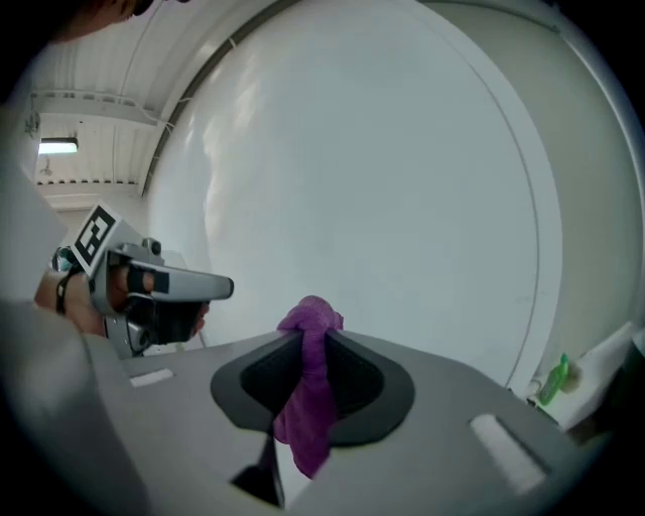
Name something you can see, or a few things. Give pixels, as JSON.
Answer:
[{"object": "purple cloth", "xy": [301, 423]}]

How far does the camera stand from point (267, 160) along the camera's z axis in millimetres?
396

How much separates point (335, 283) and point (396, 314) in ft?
0.505

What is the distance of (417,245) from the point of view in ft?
0.870

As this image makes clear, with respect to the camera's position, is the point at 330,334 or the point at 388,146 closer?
the point at 330,334

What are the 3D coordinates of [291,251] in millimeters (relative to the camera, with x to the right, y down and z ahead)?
(-81, -11, 395)

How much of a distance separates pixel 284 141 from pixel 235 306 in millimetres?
614

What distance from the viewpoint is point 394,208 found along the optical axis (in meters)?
0.275

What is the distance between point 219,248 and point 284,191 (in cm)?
40.1

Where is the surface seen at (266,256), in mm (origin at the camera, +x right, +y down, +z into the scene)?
(-168, 2, 440)

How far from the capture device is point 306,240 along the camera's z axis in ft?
1.214

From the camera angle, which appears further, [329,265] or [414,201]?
[329,265]

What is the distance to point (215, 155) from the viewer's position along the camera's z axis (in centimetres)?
52.9

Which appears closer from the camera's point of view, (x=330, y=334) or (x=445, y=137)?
(x=330, y=334)

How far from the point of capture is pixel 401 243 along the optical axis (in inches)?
10.94

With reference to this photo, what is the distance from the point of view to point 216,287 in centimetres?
13.1

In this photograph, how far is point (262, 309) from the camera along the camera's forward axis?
1.572ft

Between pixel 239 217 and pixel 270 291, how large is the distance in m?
0.276
